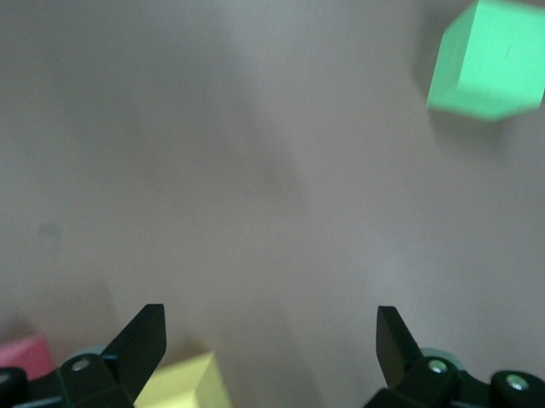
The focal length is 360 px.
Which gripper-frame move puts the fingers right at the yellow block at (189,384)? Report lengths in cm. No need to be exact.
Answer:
Left 7cm; down 9cm; forward 10cm.
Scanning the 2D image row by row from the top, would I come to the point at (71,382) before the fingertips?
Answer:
No.
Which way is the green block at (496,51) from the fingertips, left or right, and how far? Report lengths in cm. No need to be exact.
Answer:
Right 15cm.
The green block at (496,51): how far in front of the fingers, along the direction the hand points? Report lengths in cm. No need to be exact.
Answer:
About 9cm.
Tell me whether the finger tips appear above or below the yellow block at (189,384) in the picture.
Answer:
Above.
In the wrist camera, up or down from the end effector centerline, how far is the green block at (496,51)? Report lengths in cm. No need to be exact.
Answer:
Up 15cm.
